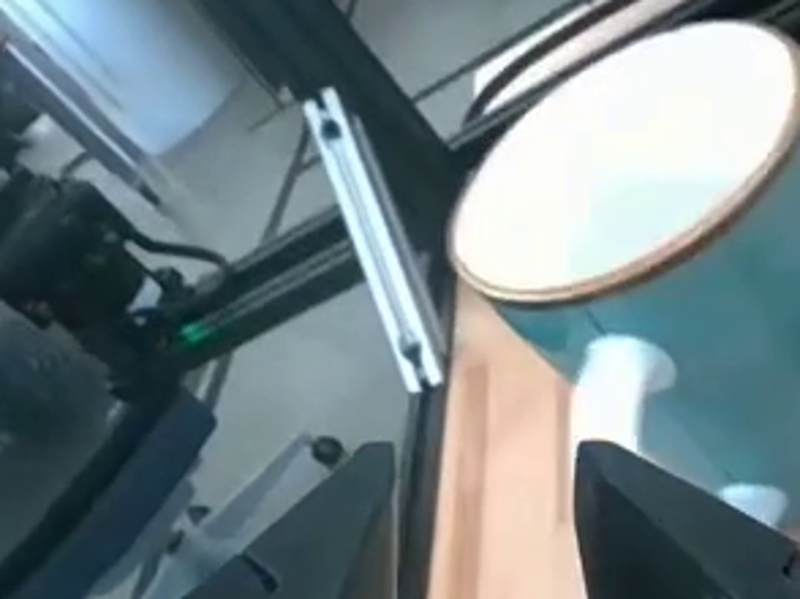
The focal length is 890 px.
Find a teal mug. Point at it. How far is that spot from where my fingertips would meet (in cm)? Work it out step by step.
Where the fingertips would meet: pixel (486, 472), depth ~ 10.9 cm
Teal mug: pixel (659, 232), depth ~ 18.7 cm
Ahead = object depth - fingertip depth = 18.7 - 10.9 = 7.8 cm
Right of the fingertips ~ 4.4 cm
Down from the fingertips ~ -3.7 cm
Distance = sqrt(ahead**2 + right**2 + down**2) = sqrt(7.8**2 + 4.4**2 + (-3.7)**2) = 9.7 cm
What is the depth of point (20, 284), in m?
0.54
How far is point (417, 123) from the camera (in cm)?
45.1
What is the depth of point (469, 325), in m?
0.42
